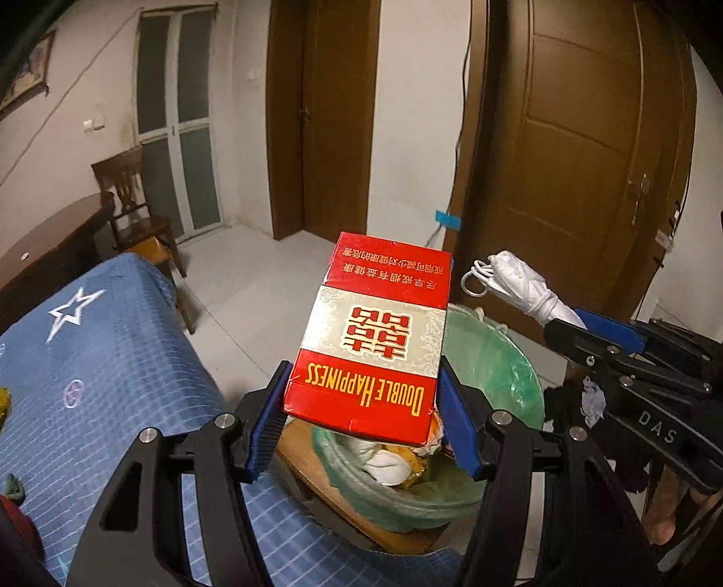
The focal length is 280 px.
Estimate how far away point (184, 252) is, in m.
1.91
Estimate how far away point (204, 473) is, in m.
0.05
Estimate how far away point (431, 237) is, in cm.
126.9
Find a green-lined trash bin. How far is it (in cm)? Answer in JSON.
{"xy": [485, 359], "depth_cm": 34.1}
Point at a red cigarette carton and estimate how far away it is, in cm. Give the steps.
Position in the image: (367, 361)
Endpoints: (307, 324), (440, 352)
Size in pixels = sqrt((440 - 307)^2 + (352 - 324)^2) = 136 px
Physical size ≈ 5.7 cm
Depth = focal length * physical size / size in pixels = 280 * 5.7 / 136 = 11.7 cm
